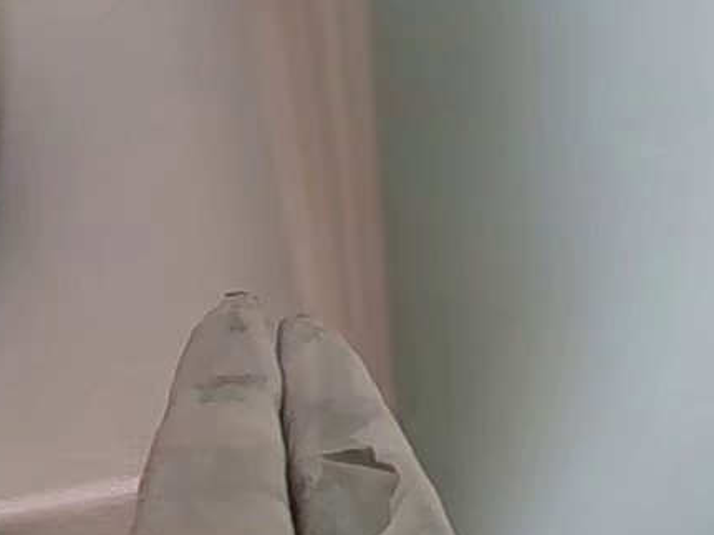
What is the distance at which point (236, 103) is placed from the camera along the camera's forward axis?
0.703 metres

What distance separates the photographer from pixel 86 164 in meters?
0.686

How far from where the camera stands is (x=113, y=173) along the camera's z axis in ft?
2.224

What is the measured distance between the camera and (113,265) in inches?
24.96
